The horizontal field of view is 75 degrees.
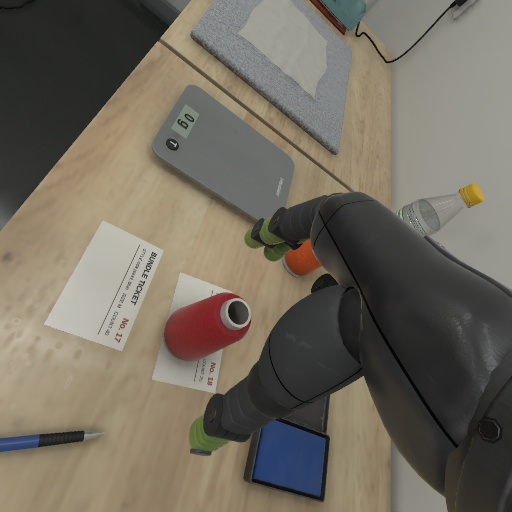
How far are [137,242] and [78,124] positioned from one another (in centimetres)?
124.7

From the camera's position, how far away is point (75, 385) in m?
0.312

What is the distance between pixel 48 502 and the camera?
0.896 ft

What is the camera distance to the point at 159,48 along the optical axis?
53.5cm

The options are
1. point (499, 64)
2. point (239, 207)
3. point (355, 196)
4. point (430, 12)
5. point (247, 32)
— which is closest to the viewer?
point (355, 196)

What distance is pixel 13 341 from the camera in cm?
29.7

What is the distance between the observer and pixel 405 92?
98.8cm

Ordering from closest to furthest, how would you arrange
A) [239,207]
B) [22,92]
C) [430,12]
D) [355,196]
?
[355,196] < [239,207] < [430,12] < [22,92]

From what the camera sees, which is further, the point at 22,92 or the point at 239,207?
the point at 22,92

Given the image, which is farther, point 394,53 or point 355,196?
point 394,53

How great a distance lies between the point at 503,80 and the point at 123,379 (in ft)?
2.882

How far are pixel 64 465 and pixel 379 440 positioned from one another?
1.380ft

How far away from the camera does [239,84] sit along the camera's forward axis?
0.621m

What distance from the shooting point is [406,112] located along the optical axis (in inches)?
36.67

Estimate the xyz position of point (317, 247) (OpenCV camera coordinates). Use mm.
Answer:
(23, -3, 126)

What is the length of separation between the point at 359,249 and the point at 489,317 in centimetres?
4.0

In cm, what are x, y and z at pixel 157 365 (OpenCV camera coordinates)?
(-10.5, 11.7, 35.9)

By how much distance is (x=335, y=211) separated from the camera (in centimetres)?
12.6

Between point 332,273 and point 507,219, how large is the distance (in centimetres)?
56.5

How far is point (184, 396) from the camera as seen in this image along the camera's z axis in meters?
0.364

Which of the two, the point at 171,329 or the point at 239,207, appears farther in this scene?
the point at 239,207

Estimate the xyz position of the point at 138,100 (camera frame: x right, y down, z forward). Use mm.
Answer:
(-166, -219, 474)

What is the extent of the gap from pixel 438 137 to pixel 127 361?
79.3 centimetres
